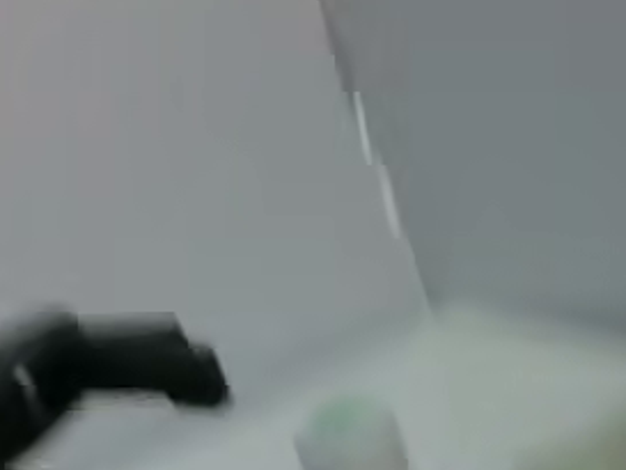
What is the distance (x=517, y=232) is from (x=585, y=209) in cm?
7.9

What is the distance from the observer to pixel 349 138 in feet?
3.365

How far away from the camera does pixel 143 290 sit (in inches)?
37.79

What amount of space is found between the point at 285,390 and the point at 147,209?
15.9 cm

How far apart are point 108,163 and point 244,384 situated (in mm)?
185

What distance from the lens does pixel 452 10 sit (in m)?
0.885

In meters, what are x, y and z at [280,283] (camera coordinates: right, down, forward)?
(-0.023, 0.035, 1.007)

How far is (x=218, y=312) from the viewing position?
0.987 meters

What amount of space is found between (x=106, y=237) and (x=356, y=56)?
0.720 feet

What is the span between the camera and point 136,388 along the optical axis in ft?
1.520

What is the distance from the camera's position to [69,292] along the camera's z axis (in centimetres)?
93.6

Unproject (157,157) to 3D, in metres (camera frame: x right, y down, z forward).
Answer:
(-0.104, -0.052, 0.956)

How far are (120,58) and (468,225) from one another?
0.855ft

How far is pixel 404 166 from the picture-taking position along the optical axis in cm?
101.2

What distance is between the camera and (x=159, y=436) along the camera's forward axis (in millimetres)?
971

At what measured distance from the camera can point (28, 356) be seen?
456 mm

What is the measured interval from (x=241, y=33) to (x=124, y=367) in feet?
1.795

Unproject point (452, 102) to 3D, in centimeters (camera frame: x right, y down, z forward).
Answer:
(9.3, -8.8, 92.7)
